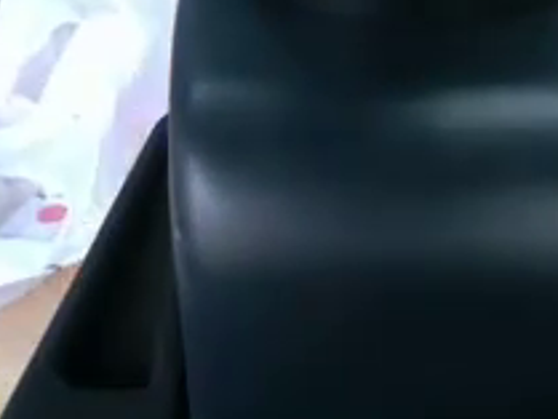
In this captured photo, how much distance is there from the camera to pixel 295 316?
67 mm

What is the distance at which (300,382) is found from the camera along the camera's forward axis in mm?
71

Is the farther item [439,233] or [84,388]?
[84,388]

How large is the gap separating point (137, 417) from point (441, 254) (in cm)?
3.3

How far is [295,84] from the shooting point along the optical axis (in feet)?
0.21

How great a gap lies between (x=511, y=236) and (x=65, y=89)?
300 millimetres

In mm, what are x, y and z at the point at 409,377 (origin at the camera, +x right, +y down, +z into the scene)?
(10, 13, 70)

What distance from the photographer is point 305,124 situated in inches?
2.45

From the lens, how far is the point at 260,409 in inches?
2.86

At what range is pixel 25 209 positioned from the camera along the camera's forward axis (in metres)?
0.33

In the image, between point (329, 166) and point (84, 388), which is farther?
point (84, 388)

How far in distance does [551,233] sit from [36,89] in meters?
0.32

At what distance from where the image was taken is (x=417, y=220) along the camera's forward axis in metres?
0.06

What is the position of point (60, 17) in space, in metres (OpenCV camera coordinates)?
(-0.093, -0.082, 0.371)

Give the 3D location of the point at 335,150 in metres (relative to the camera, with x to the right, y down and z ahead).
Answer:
(0.004, -0.004, 0.062)

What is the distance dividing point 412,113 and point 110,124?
251 mm

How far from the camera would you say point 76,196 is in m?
0.29

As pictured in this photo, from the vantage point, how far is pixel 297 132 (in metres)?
0.06
